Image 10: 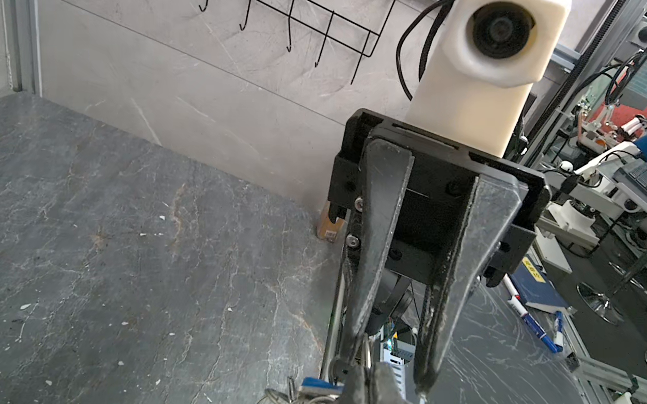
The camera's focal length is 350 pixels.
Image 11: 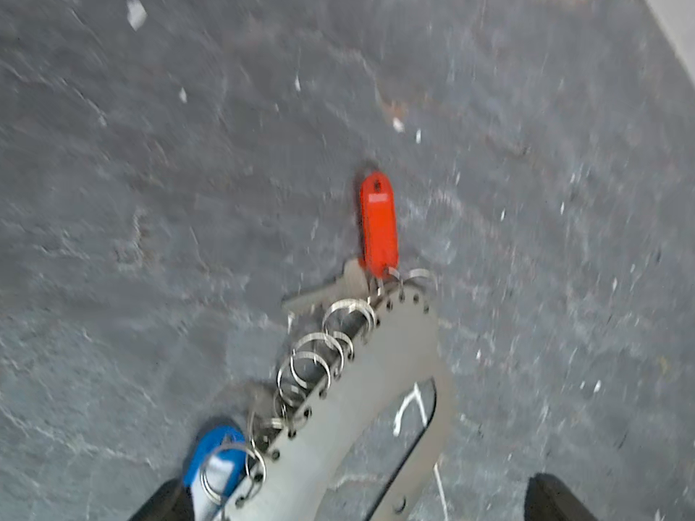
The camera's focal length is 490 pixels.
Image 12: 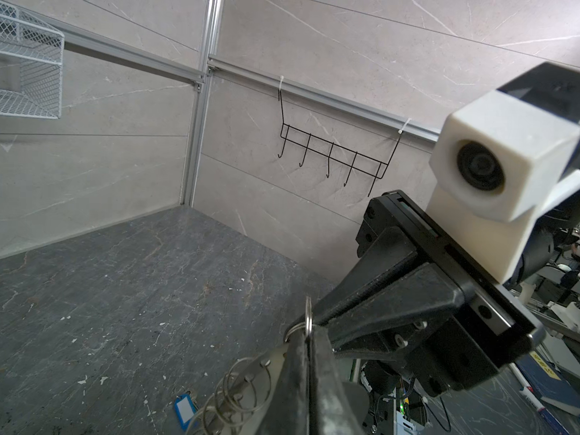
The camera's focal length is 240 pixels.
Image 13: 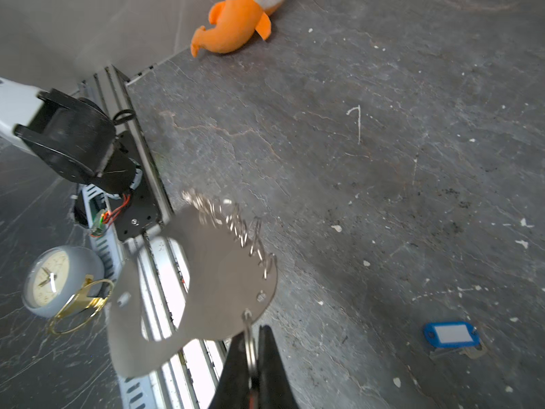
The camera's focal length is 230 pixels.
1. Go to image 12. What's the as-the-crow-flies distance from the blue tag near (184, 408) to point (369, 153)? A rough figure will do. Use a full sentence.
In the real scene, the blue tag near (184, 408) and point (369, 153) are separated by 0.65 m, point to point.
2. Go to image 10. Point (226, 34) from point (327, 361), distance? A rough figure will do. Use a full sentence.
The Euclidean distance from point (226, 34) to point (327, 361) measures 0.59 m.
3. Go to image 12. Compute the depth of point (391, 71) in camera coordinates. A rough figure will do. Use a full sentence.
The distance between the lens and point (391, 71) is 0.61 m.
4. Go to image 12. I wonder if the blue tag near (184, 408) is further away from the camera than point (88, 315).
nope
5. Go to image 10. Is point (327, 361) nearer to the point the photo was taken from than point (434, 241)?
nope
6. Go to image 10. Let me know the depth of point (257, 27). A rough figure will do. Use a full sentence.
Measured from the camera, point (257, 27) is 0.69 m away.
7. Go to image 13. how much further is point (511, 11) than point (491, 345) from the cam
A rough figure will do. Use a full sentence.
The depth gap between point (491, 345) and the farther point (511, 11) is 0.16 m.
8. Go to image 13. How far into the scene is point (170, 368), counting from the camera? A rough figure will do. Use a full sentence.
Looking through the camera, point (170, 368) is about 0.27 m away.
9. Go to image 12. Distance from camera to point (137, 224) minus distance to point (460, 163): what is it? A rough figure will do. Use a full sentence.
The range offset of point (137, 224) beyond point (460, 163) is 0.66 m.
